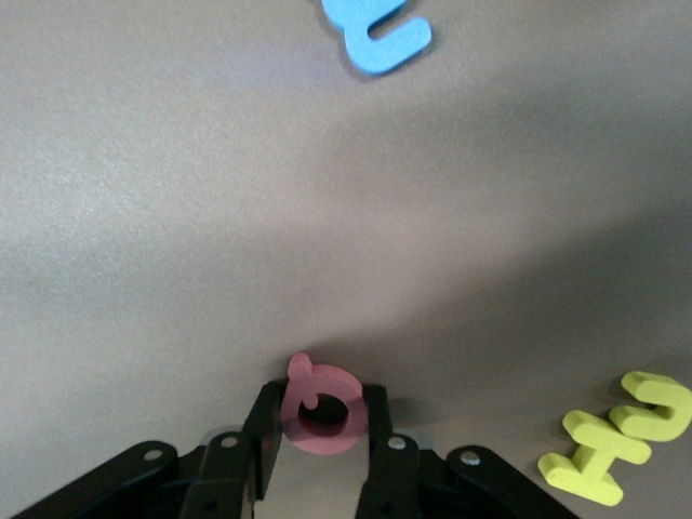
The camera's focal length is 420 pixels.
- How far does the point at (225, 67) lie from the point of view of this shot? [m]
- about 0.130 meters
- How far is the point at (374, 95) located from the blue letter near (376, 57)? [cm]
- about 1.2 centimeters
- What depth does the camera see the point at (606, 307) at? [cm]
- about 15.0 centimeters
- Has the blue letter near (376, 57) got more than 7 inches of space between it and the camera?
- no
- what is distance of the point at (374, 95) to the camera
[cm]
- about 13.2 centimeters
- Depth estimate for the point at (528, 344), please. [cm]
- about 15.3 centimeters
